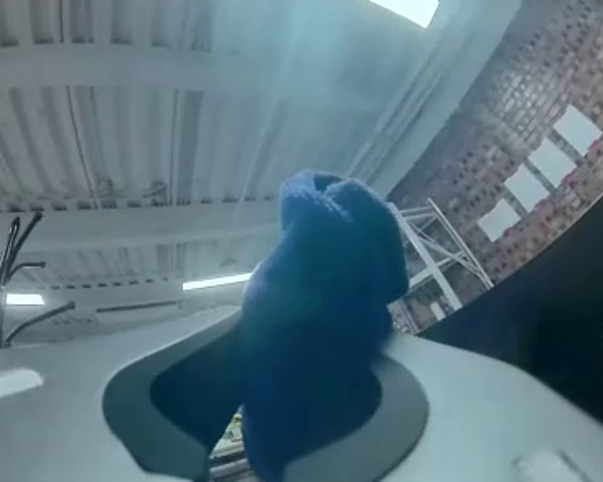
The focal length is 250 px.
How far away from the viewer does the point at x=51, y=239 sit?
~169 centimetres.
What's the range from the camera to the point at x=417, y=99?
~180 centimetres.
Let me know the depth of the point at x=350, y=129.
~241 centimetres.
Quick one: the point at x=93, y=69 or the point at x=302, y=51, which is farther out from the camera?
The point at x=302, y=51.
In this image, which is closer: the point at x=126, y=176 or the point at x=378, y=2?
The point at x=378, y=2.
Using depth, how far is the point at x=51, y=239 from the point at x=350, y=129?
~318 centimetres.
